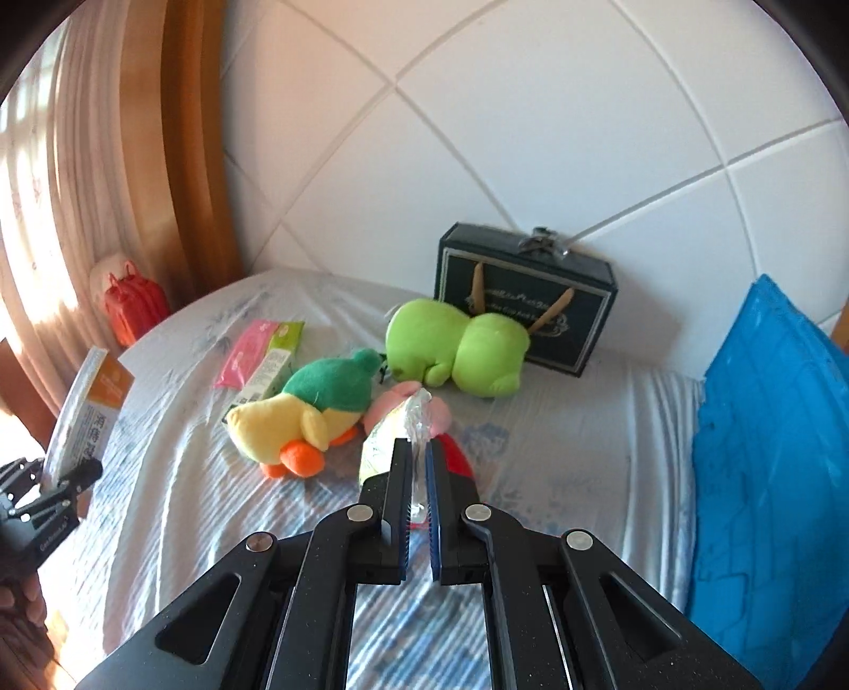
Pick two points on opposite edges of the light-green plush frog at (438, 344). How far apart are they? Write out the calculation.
Real span ≈ 19.5 cm
Edges: (386, 334), (522, 361)
Apparent span = √((522 - 386)² + (361 - 334)²) = 139 px
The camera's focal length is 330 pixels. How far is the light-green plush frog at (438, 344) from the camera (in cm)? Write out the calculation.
Depth = focal length × real span / apparent span = 330 × 19.5 / 139 = 46.3 cm
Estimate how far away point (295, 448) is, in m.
0.306
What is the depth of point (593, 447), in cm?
40.8
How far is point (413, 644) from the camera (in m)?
0.221
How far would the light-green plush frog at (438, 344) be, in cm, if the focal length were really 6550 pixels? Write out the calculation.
Depth = focal length × real span / apparent span = 6550 × 19.5 / 139 = 918.9 cm
